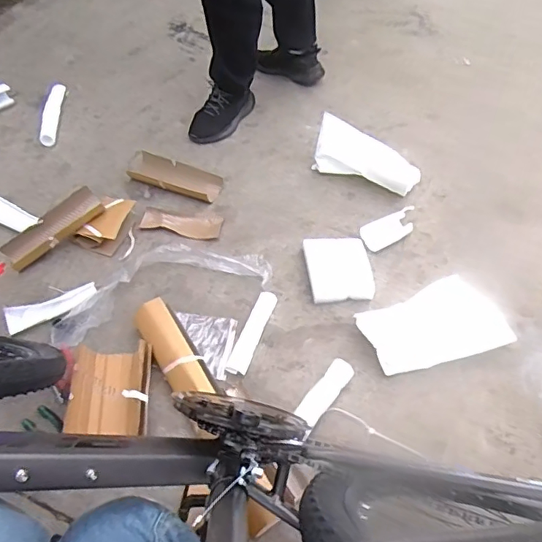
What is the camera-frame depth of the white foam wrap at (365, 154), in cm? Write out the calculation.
Opposite edges: (319, 128), (419, 181)
Real size across the view ≈ 31.7 cm
Size in the image = √((419 − 319)² + (181 − 128)²) = 113 px
Focal length ≈ 510 px
Depth = focal length × real size ÷ size in the image = 510 × 31.7 ÷ 113 = 143.1 cm
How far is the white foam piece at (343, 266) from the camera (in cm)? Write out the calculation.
Opposite edges: (307, 270), (372, 270)
Real size across the view ≈ 16.0 cm
Size in the image = 372 − 307 = 65 px
Depth = focal length × real size ÷ size in the image = 510 × 16.0 ÷ 65 = 125.5 cm
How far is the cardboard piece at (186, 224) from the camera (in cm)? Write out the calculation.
Opposite edges: (140, 220), (221, 230)
Real size across the view ≈ 21.4 cm
Size in the image = √((221 − 140)² + (230 − 220)²) = 82 px
Depth = focal length × real size ÷ size in the image = 510 × 21.4 ÷ 82 = 133.1 cm
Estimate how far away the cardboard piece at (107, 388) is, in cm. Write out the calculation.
Opposite edges: (140, 339), (140, 435)
Real size across the view ≈ 19.1 cm
Size in the image = 435 − 339 = 96 px
Depth = focal length × real size ÷ size in the image = 510 × 19.1 ÷ 96 = 101.5 cm
